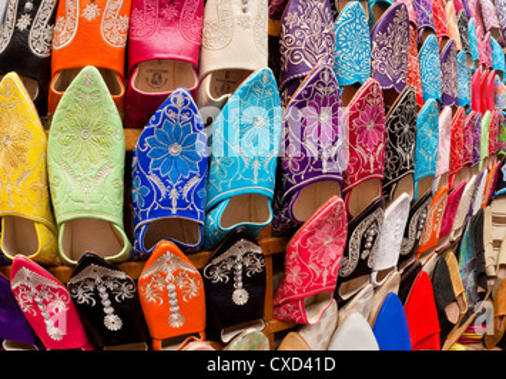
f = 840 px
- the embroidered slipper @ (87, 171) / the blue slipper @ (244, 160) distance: 17.8 centimetres.
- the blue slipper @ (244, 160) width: 7.6 centimetres.
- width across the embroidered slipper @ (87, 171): 8.3 centimetres.
